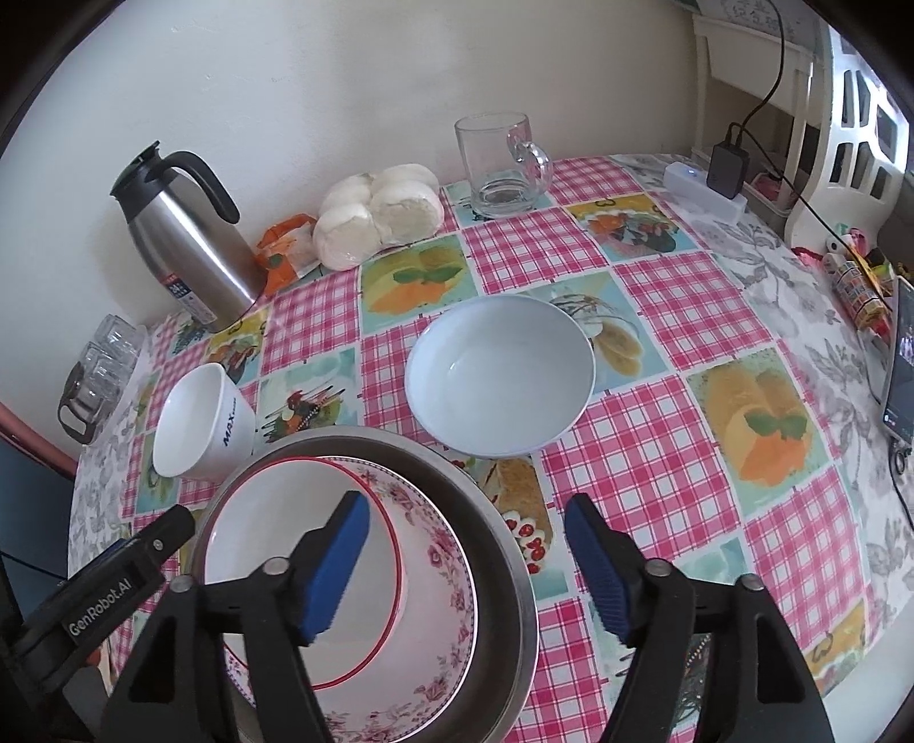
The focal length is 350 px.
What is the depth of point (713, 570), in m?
0.16
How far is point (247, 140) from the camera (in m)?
0.32
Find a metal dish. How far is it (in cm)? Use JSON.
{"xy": [500, 682], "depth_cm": 13.0}
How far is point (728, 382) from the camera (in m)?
0.22
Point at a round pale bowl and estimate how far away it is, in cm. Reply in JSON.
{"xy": [502, 372], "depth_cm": 23.4}
